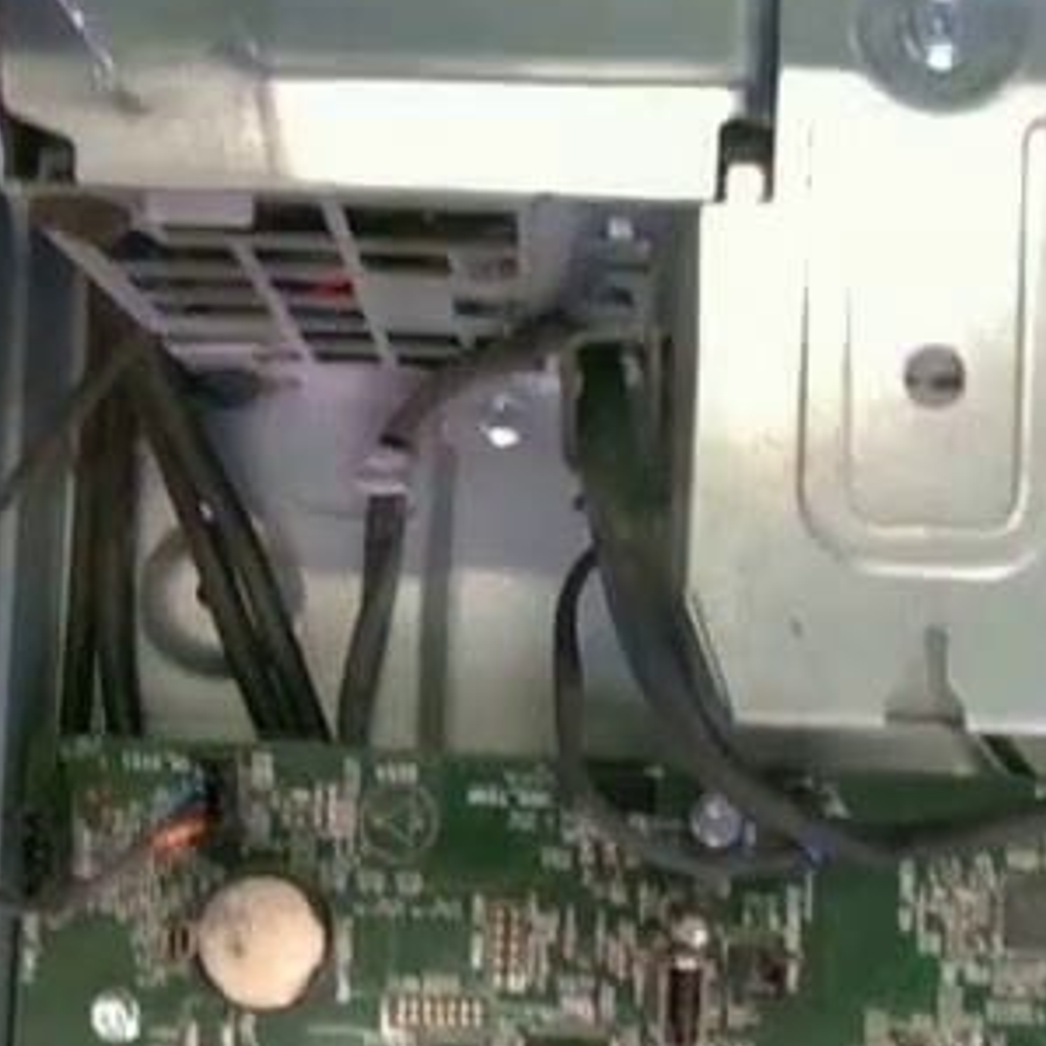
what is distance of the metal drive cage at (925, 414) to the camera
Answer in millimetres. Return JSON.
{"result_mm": 140}
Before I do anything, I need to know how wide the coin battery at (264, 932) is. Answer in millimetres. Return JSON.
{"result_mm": 21}
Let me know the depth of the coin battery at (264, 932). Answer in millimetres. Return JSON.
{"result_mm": 215}
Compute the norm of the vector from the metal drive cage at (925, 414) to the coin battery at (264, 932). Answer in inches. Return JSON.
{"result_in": 5.1}
